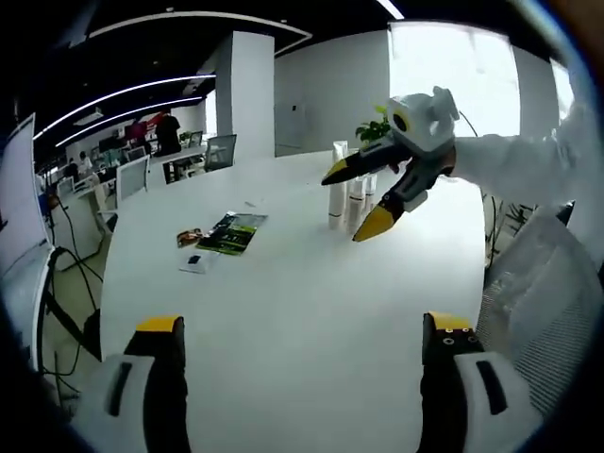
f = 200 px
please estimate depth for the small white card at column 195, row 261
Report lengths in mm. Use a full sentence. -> From the viewpoint of this photo, the small white card at column 195, row 261 is 332 millimetres away.
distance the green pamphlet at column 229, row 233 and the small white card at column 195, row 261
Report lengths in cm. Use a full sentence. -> The direct distance between the green pamphlet at column 229, row 233 and the small white card at column 195, row 261 works out to 10.8 centimetres.
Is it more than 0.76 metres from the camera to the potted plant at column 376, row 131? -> Yep
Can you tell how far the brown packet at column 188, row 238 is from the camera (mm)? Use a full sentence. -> The estimated depth of the brown packet at column 188, row 238 from the camera is 400 millimetres.
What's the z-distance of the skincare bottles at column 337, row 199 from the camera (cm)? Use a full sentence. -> From the viewpoint of this photo, the skincare bottles at column 337, row 199 is 40.9 centimetres away.
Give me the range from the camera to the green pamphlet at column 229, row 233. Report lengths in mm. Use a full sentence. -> The distance from the camera to the green pamphlet at column 229, row 233 is 419 millimetres.
